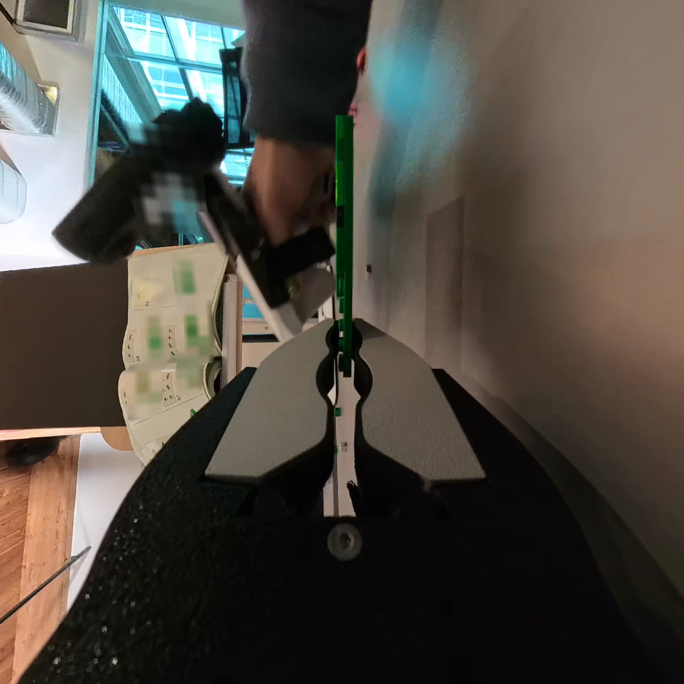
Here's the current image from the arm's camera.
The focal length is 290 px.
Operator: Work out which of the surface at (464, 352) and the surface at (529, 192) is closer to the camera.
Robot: The surface at (529, 192).
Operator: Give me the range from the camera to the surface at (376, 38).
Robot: 23.2 cm.
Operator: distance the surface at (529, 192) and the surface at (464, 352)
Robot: 6.2 cm.
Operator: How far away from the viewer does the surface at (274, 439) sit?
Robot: 7.2 cm.
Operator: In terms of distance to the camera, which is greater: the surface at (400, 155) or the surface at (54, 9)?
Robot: The surface at (54, 9).
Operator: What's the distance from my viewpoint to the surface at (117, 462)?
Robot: 333.6 cm.
